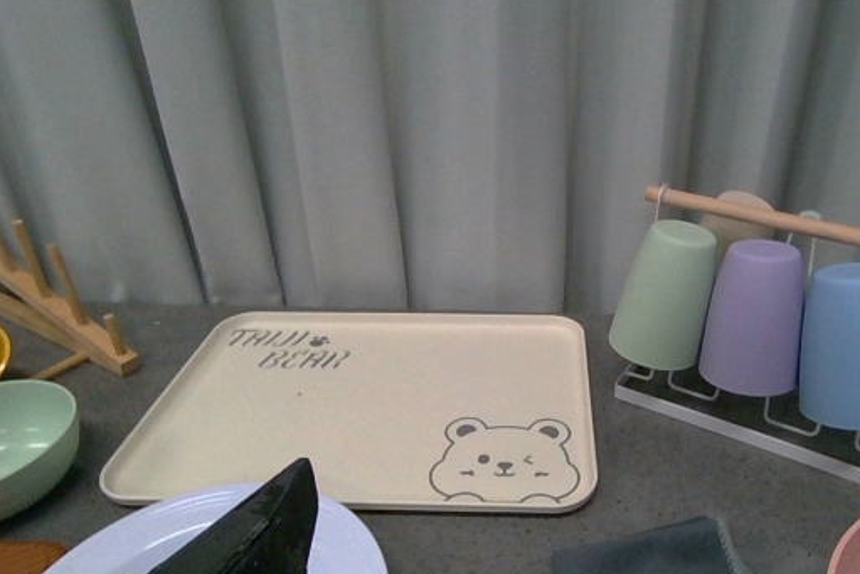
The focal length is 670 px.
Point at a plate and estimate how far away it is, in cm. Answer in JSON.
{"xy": [458, 413], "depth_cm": 60.1}
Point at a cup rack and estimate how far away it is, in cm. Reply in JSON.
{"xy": [768, 425], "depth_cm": 57.3}
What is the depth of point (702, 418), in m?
0.585
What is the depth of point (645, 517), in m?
0.492
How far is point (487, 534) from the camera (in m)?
0.478
